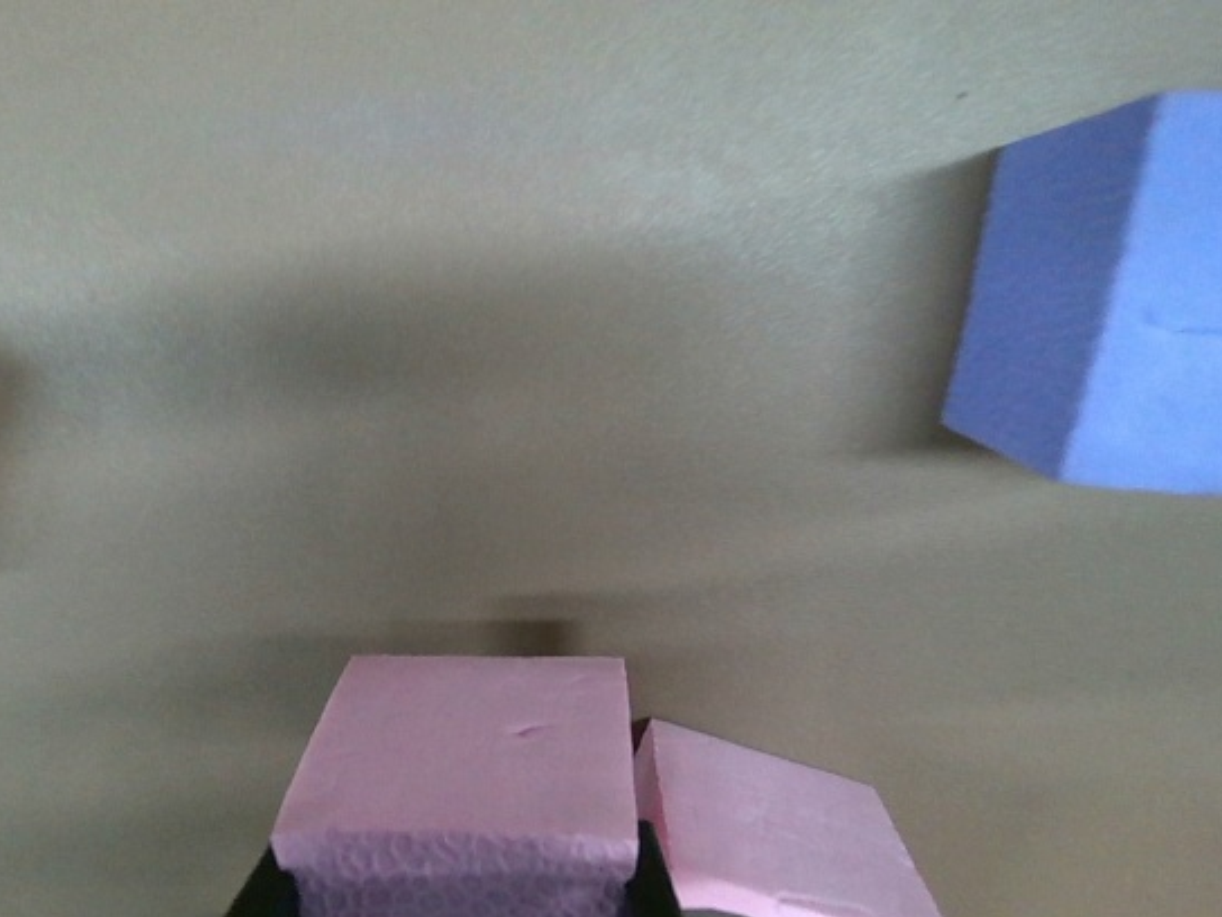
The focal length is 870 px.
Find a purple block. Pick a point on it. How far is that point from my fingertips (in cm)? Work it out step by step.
Where the fingertips would meet: at (465, 859), depth ≈ 16.4 cm
Purple block: at (1119, 291), depth ≈ 13.2 cm
Ahead = object depth − fingertip depth = 13.2 − 16.4 = -3.2 cm
Right of the fingertips ≈ 10.2 cm
Down from the fingertips ≈ -9.8 cm
Total distance = √(ahead² + right² + down²) = √((-3.2)² + 10.2² + (-9.8)²) = 14.5 cm
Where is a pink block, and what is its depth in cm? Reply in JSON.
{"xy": [459, 866], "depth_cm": 13.3}
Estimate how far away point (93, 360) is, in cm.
21.1
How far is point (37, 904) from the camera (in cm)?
26.7
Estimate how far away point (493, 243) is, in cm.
19.4
